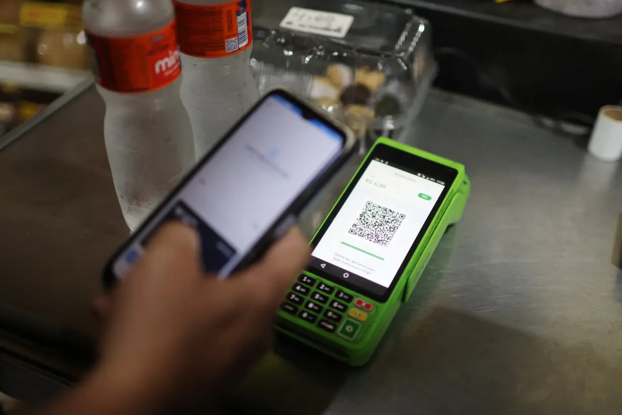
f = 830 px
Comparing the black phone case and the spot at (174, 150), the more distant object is the spot at (174, 150).
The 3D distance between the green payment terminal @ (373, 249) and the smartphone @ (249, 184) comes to 11.1 centimeters.
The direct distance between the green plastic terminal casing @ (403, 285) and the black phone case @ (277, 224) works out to 11.0 centimeters.
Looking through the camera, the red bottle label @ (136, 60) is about 52.2 centimeters away.
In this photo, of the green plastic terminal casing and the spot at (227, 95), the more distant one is the spot at (227, 95).
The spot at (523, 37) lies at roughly 74.7 centimeters from the camera.
